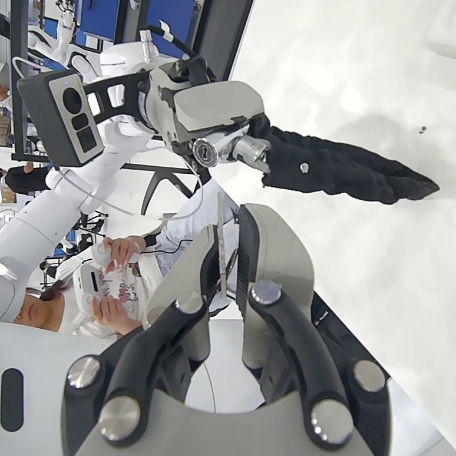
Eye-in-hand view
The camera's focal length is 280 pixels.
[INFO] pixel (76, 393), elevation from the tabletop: 15.3 inches
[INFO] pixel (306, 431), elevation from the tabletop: 13.8 inches
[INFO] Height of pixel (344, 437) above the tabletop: 13.7 inches
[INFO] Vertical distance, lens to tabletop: 15.5 inches
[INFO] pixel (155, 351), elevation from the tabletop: 14.6 inches
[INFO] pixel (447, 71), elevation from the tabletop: 0.0 inches
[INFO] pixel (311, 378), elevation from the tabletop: 13.5 inches
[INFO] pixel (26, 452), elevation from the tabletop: 16.7 inches
